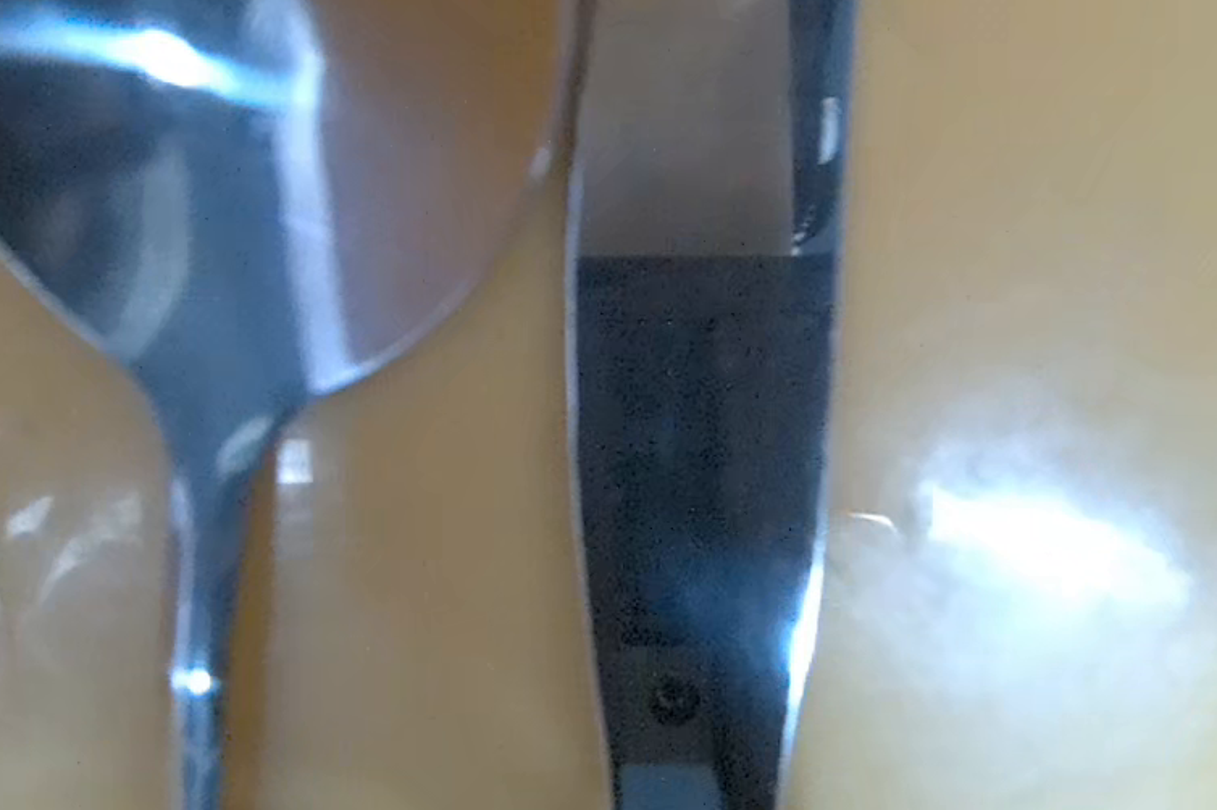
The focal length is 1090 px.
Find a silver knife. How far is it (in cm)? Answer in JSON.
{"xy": [719, 52], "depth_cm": 6.1}
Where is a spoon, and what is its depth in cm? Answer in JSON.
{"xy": [213, 45], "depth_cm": 5.8}
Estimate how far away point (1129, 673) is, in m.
0.082
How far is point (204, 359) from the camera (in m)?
0.066
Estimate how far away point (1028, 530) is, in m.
0.076
